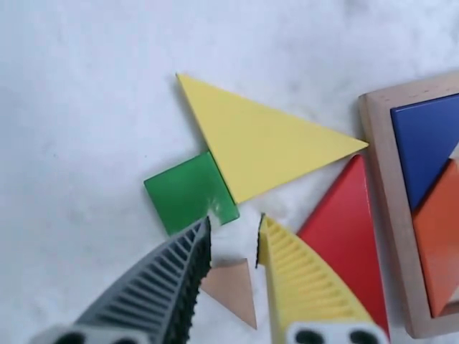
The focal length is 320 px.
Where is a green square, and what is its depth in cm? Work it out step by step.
Location: (188, 192)
Edge pixels: (158, 215), (224, 183)
Span in the image = sqrt((224 - 158)**2 + (215 - 183)**2) = 73 px
Actual span ~ 3.6 cm
Depth = focal length * actual span / span in the image = 320 * 3.6 / 73 = 15.8 cm
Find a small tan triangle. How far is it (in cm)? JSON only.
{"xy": [233, 287], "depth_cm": 16.5}
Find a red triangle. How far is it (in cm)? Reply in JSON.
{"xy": [348, 229], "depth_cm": 15.5}
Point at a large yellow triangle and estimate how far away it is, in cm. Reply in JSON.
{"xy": [251, 142], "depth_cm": 15.6}
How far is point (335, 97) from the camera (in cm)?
16.0
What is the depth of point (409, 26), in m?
0.16
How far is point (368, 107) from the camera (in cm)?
15.5
